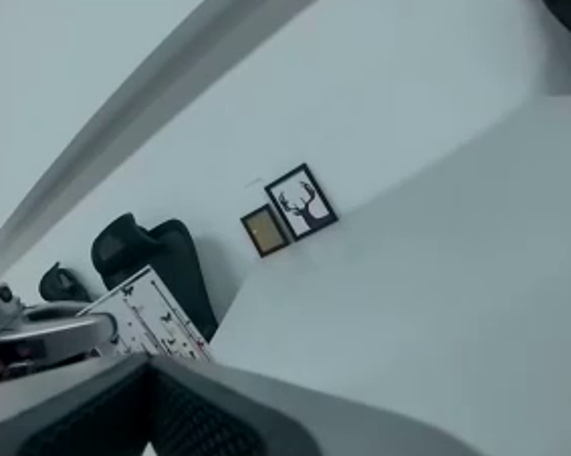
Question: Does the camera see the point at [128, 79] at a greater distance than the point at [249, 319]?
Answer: yes

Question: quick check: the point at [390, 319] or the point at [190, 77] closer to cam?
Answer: point at [390, 319]

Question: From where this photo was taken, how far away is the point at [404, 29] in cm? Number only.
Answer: 77.5

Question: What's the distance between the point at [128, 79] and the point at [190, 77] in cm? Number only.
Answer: 20.4

